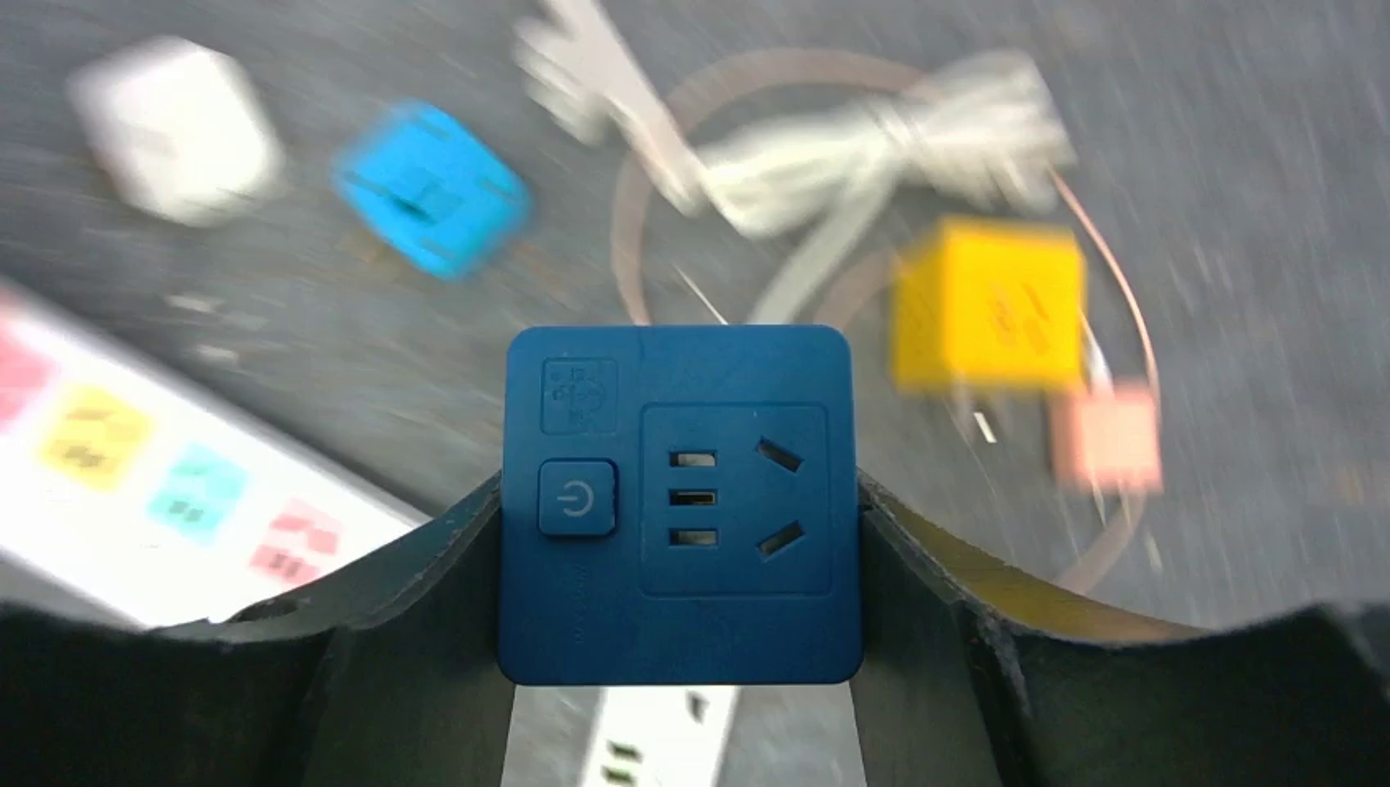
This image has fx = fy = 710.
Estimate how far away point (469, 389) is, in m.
0.308
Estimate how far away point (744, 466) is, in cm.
11.5
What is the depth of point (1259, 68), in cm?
37.5
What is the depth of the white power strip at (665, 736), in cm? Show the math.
Actual span: about 5.2 cm
Opposite edges: (592, 736), (726, 736)
Span in the image = 726 - 592 = 134 px
Distance = focal length * actual span / span in the image = 710 * 5.2 / 134 = 27.6 cm
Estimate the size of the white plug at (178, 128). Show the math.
Actual span: about 8.7 cm
Opposite edges: (139, 45), (221, 220)
Span in the image = sqrt((221 - 139)^2 + (220 - 45)^2) = 193 px
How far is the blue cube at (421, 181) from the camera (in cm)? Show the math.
Actual span: about 7.1 cm
Opposite edges: (372, 131), (490, 250)
Span in the image = sqrt((490 - 372)^2 + (250 - 131)^2) = 168 px
Distance = focal length * actual span / span in the image = 710 * 7.1 / 168 = 30.0 cm
